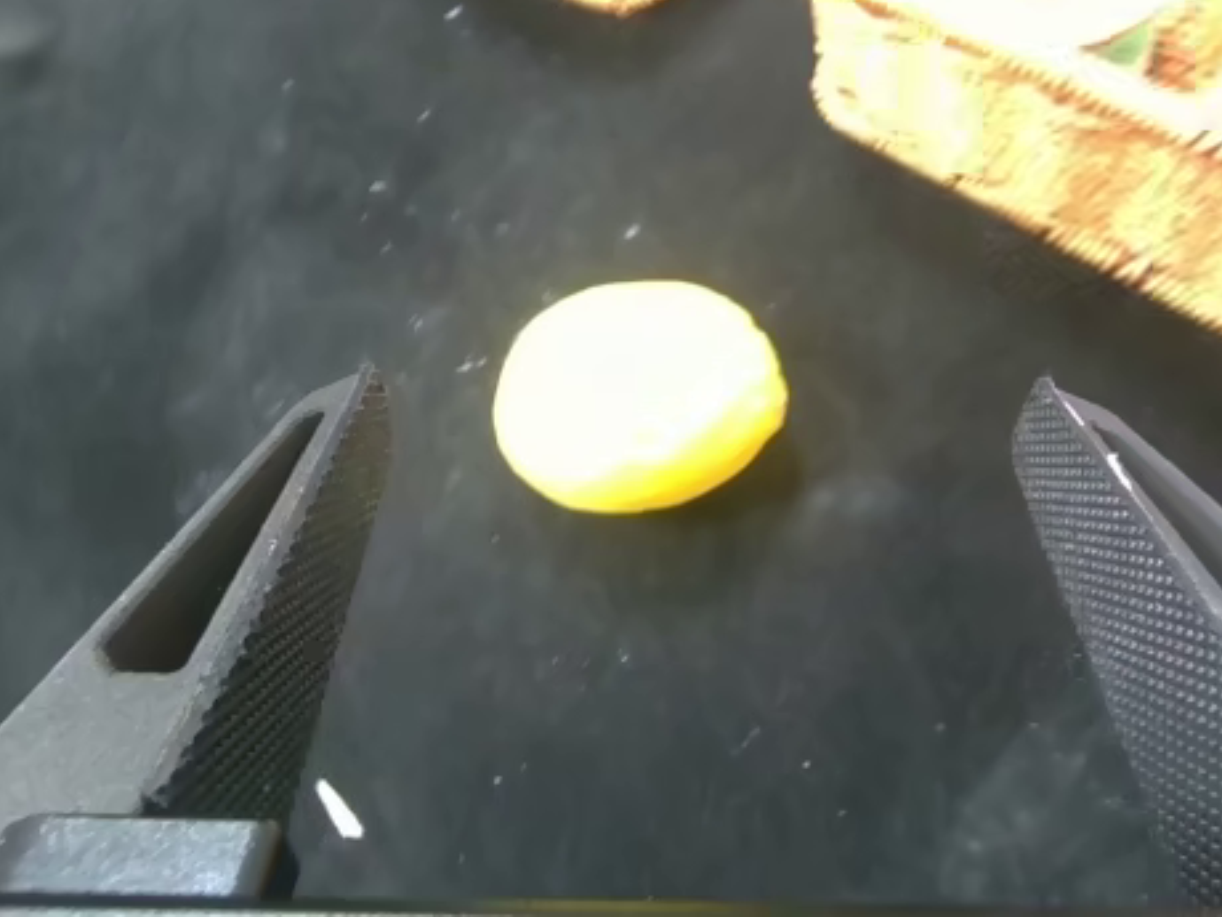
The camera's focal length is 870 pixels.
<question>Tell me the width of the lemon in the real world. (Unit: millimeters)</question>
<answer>~85 mm</answer>
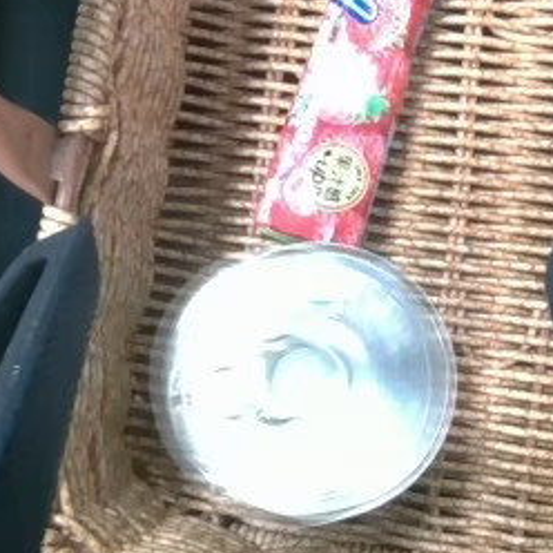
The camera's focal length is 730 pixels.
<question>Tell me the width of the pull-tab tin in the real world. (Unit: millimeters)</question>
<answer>~72 mm</answer>
